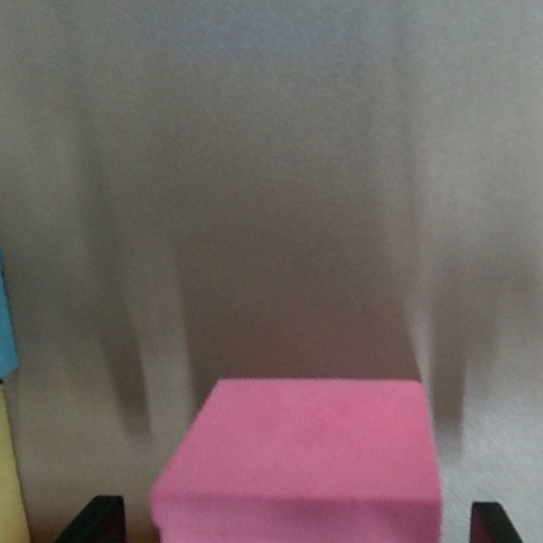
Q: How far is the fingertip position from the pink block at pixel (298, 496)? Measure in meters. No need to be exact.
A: 0.06
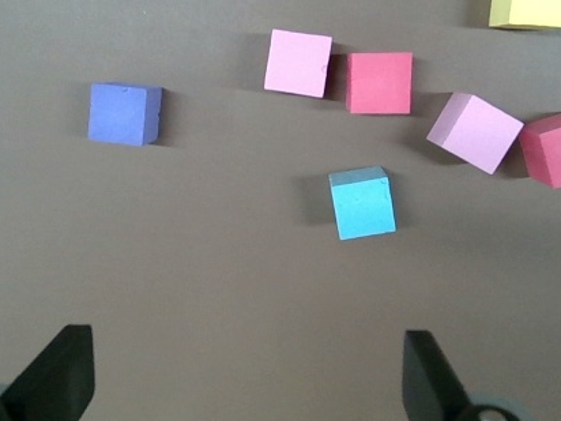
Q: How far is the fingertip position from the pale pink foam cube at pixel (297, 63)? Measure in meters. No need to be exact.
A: 0.39
